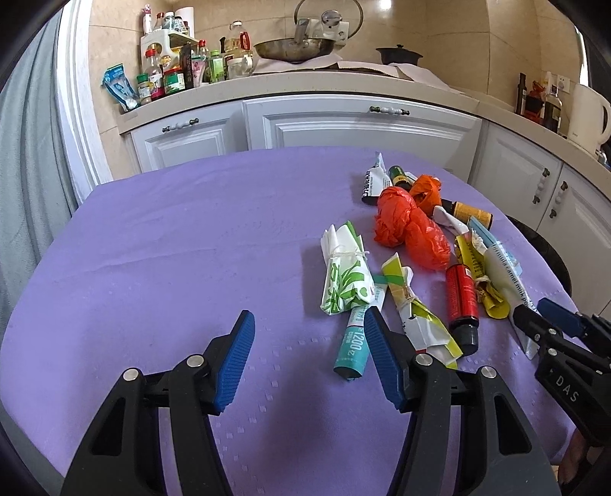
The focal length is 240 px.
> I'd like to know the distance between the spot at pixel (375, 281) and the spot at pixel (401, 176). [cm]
18.5 centimetres
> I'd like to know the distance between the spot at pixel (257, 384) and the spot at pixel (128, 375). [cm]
8.0 centimetres
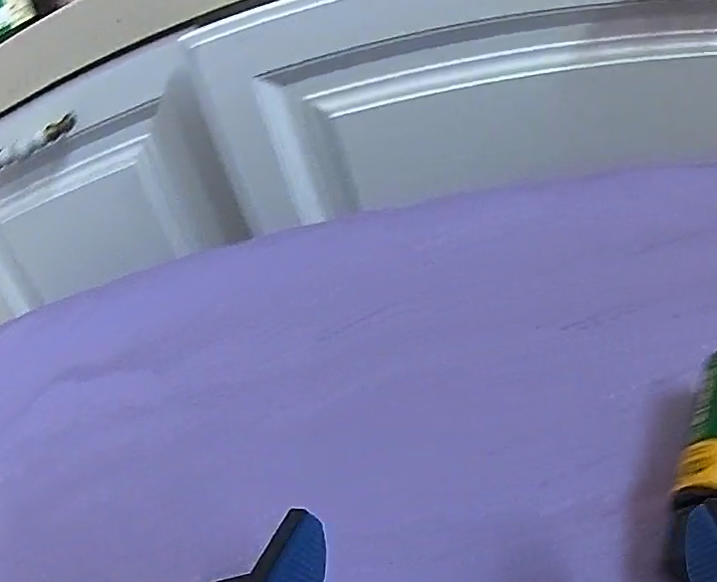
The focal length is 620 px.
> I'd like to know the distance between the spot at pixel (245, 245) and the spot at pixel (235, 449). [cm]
13.5 centimetres
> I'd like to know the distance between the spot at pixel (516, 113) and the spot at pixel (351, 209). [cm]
15.6 centimetres
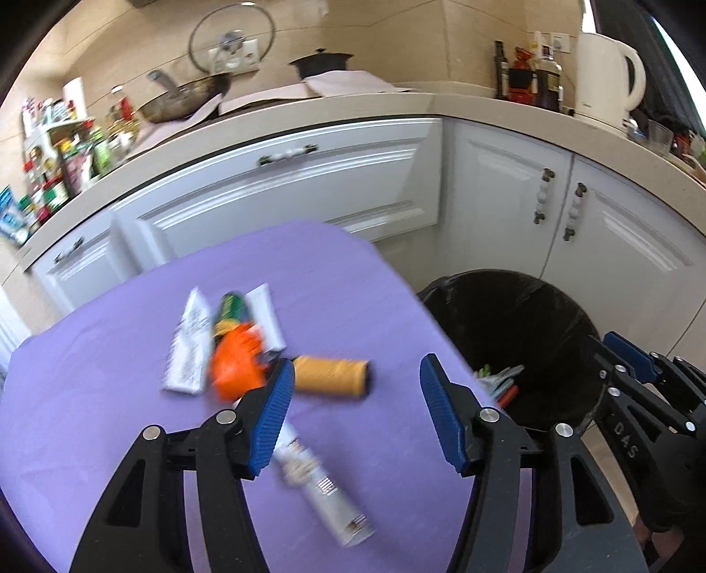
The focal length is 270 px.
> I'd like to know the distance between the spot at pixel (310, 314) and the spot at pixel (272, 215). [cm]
38.7 centimetres
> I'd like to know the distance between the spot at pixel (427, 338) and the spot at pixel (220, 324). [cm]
17.0 centimetres
